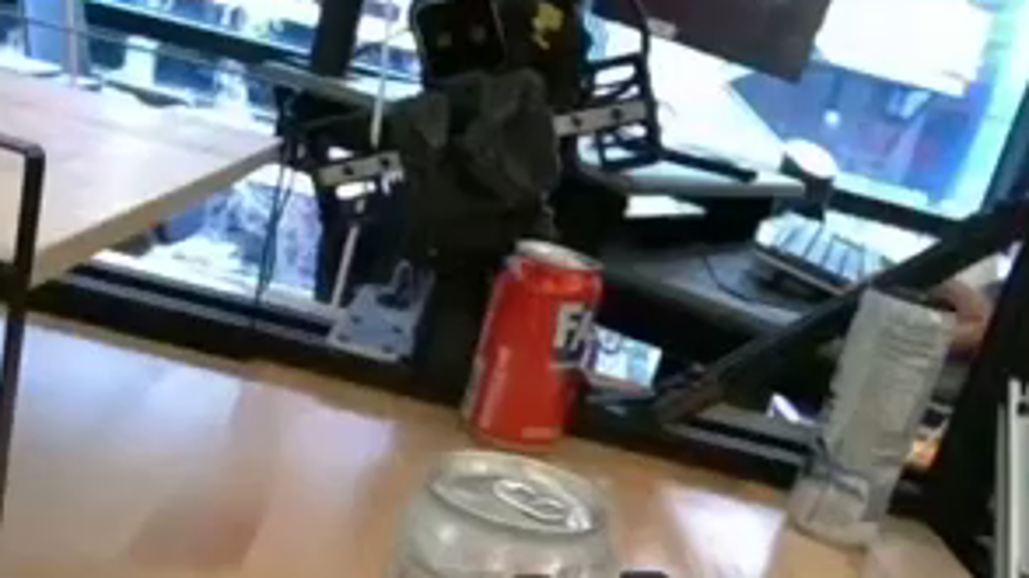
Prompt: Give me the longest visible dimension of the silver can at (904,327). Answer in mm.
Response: 152 mm.

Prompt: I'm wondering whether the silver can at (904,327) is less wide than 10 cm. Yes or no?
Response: Yes.

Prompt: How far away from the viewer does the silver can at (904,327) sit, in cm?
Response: 65.4 cm.

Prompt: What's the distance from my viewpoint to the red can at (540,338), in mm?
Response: 675 mm.

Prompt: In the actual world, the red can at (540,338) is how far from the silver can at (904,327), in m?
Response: 0.210 m.

